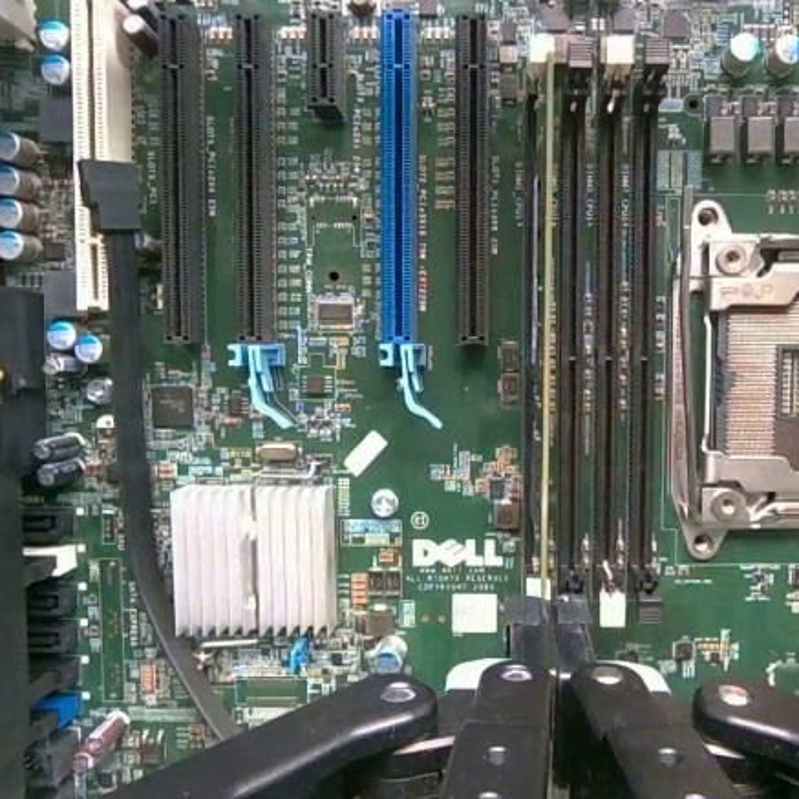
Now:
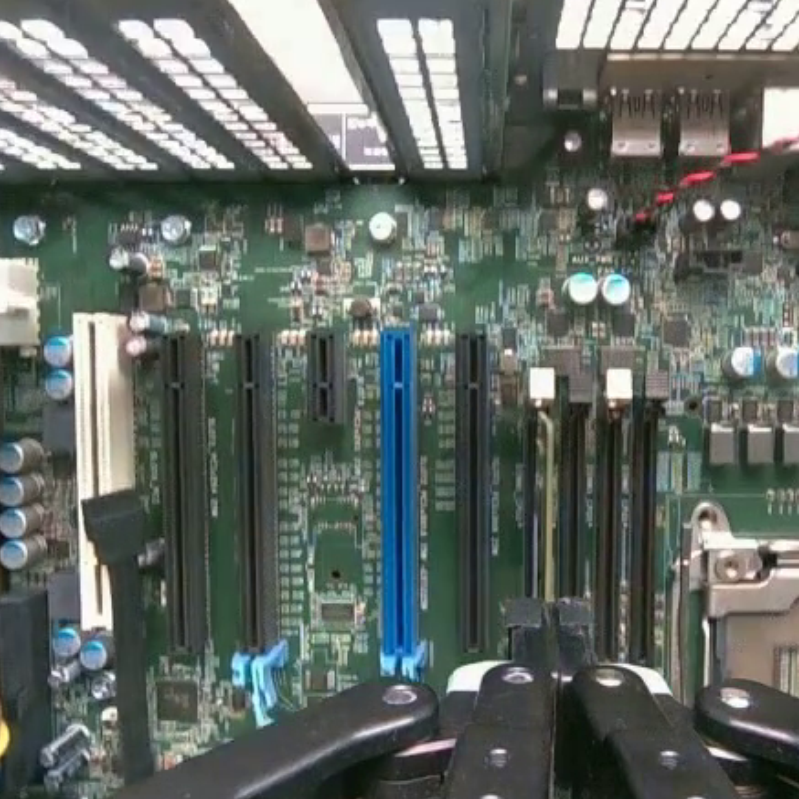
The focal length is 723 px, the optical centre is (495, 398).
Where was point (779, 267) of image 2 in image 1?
out of view
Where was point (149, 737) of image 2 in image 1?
[144, 440]
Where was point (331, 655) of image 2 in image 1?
[329, 359]
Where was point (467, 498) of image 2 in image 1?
[466, 190]
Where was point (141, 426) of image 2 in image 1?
[139, 124]
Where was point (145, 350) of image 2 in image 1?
[143, 31]
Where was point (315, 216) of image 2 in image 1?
out of view
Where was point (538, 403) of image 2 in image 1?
[537, 77]
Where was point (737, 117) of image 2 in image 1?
out of view
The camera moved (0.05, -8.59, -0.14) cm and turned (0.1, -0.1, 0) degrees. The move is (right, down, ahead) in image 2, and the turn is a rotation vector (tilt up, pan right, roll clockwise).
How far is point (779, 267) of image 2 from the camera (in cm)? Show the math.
In image 1: out of view, so can't triangulate
Estimated depth: about 20.4 cm
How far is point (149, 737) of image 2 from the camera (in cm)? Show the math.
In image 1: (144, 440)
Lens distortion: small
Without the rotation = (144, 440) rotated by (-0.1, 0.1, 0) degrees = (146, 441)
Shift in y = 441 - 737 = -296 px
Pixels from centre = 441 - 398 = 43 px
Depth = (focal length * move down - pixels from centre * move ahead) / shift = (723 * (-8.59) - 43 * (-0.14)) / (-296) = (-6210.57 - (-6.02)) / (-296) = -6204.55 / (-296) = 21.0 cm
